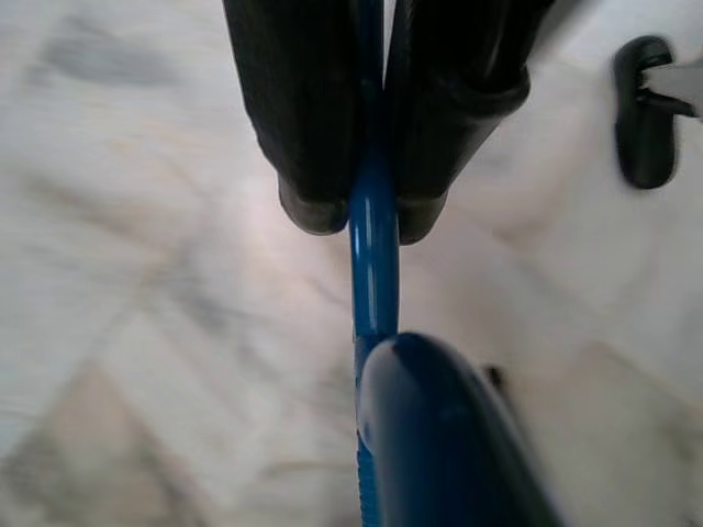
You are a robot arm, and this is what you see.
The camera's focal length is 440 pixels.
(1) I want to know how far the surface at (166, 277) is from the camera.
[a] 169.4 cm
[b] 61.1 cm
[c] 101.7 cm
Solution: [b]
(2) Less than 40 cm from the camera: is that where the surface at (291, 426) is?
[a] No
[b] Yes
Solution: [a]
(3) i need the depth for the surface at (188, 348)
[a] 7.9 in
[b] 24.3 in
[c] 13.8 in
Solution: [b]
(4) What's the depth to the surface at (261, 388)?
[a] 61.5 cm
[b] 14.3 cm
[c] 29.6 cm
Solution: [a]
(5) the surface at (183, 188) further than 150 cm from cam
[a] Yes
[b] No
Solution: [b]
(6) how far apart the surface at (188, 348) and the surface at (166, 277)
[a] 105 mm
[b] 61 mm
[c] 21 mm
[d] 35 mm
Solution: [a]
